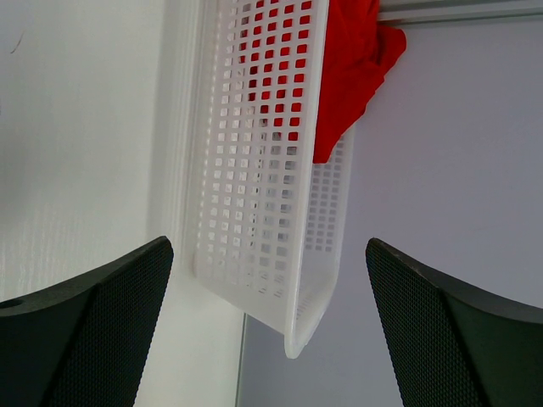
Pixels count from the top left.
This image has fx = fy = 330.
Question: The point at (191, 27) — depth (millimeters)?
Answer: Roughly 258 millimeters.

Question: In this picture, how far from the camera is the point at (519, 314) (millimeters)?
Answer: I'd estimate 66 millimeters.

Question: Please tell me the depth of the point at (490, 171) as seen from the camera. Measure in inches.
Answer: Approximately 16.1 inches.

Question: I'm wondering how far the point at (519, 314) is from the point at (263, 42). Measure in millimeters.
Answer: 241 millimeters

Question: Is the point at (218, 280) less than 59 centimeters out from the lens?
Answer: Yes.

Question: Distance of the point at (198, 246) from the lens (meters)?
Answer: About 0.291 meters from the camera.

